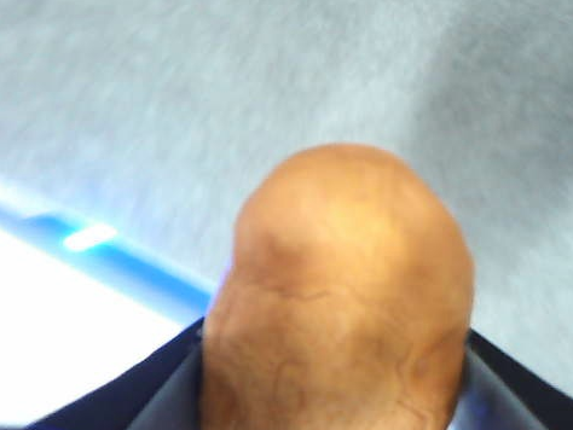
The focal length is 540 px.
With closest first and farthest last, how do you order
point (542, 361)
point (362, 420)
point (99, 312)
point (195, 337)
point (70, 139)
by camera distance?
point (362, 420) → point (195, 337) → point (542, 361) → point (70, 139) → point (99, 312)

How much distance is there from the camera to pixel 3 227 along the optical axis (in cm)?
27.3

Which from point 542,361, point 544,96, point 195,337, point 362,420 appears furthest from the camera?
point 542,361

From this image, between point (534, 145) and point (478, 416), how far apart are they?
132 mm

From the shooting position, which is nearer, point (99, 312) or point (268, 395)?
point (268, 395)

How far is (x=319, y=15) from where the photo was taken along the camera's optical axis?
0.21 m

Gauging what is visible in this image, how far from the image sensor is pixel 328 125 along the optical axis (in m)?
0.22

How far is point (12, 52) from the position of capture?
0.797 ft

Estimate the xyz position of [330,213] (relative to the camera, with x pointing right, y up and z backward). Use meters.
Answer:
(0.008, 0.000, -0.100)

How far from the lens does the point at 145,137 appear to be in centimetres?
24.0

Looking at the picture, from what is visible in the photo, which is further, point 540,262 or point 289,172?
point 540,262

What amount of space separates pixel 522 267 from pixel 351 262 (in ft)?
0.48

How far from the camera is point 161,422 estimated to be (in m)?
0.10

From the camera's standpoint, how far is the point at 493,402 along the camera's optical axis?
0.10 metres

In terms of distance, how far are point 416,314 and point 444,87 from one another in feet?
0.43

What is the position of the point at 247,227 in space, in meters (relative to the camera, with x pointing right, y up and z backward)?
(-0.008, -0.003, -0.110)

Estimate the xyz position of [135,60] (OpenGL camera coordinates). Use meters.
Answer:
(-0.061, 0.063, -0.231)

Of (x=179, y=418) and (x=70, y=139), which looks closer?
(x=179, y=418)

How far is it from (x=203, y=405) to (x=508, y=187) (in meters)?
0.15

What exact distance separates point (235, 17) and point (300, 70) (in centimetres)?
3.2

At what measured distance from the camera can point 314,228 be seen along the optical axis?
0.10 meters

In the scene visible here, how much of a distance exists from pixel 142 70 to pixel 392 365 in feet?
0.59

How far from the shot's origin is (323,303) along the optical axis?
0.311ft
